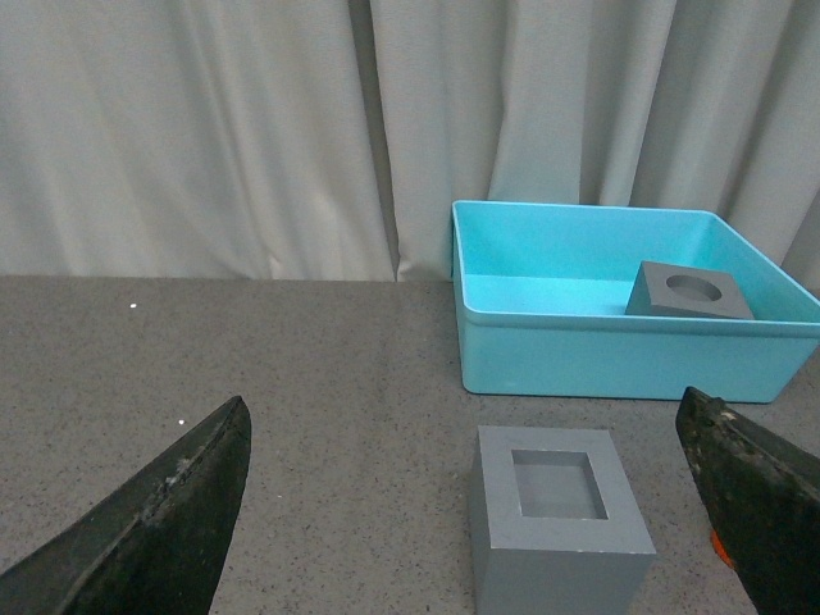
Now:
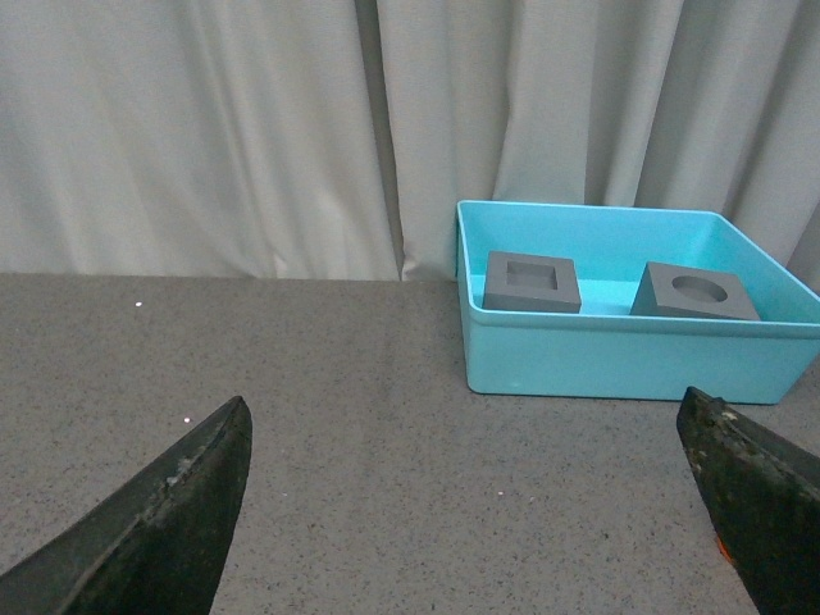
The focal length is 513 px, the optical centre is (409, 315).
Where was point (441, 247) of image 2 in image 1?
[436, 248]
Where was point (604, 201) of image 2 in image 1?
[599, 201]
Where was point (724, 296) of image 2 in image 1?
[718, 295]
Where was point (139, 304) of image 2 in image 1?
[133, 305]
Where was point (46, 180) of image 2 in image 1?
[40, 181]
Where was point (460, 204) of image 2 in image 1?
[455, 204]
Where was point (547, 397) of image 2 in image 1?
[542, 397]
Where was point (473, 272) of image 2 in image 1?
[468, 272]
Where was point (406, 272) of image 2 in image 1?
[402, 272]
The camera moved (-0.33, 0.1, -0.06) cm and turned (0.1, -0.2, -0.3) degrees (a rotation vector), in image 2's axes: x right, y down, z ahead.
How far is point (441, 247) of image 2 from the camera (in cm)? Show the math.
Match in image 1: (436, 248)
Lens distortion: small
With the camera's turn undone = (436, 248) rotated by (-0.1, 0.2, 0.3) degrees = (438, 249)
Parallax in x = 438 - 441 = -3 px, too small to triangulate
Depth ≈ 62.5 cm
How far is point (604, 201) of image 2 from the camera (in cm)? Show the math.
Match in image 1: (599, 201)
Lens distortion: small
With the camera's turn undone = (599, 201) rotated by (-0.1, 0.2, 0.3) degrees = (602, 203)
Parallax in x = 602 - 604 = -2 px, too small to triangulate
Depth ≈ 63.3 cm
